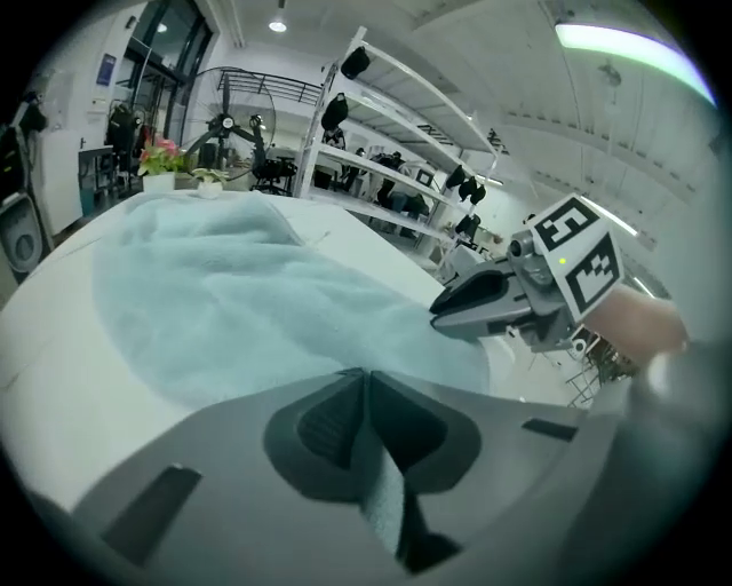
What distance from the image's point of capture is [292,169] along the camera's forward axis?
82.67 inches

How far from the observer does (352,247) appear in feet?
1.06

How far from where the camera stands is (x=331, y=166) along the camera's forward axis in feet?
7.19

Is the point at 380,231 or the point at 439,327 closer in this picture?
the point at 439,327

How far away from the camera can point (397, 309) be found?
17.7 cm

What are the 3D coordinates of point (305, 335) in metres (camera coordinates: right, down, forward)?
(-0.046, 0.037, 0.128)

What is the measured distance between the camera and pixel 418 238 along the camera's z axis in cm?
271.6

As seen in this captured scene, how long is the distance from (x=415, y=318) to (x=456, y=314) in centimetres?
4.4

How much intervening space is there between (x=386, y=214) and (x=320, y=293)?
1581 millimetres

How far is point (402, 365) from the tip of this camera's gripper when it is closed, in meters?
0.03

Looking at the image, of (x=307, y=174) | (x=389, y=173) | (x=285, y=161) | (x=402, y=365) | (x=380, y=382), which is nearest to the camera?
(x=380, y=382)

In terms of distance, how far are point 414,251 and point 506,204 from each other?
437.1 centimetres

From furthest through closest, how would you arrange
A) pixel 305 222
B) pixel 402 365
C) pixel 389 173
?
pixel 389 173
pixel 305 222
pixel 402 365

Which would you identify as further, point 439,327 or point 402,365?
point 439,327

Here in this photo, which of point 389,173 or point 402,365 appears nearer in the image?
point 402,365

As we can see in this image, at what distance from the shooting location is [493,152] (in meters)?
1.44

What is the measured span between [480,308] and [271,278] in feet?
0.67

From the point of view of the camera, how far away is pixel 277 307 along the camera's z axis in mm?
134

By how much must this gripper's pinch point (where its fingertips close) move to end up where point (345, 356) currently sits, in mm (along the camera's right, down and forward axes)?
(-23, -2, 15)

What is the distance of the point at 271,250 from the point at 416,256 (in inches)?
96.20

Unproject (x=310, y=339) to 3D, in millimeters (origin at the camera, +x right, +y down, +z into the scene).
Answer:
(-43, 39, 128)

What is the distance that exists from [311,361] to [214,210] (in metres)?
0.38

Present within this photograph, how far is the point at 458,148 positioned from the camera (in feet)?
6.17

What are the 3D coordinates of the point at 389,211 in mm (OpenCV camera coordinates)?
(277, -902, 1897)

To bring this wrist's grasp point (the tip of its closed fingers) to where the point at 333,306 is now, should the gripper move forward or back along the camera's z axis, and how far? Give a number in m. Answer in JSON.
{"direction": "forward", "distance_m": 0.040}

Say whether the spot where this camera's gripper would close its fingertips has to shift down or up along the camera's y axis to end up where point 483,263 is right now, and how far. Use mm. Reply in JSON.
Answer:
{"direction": "up", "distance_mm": 85}

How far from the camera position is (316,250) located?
0.27 meters
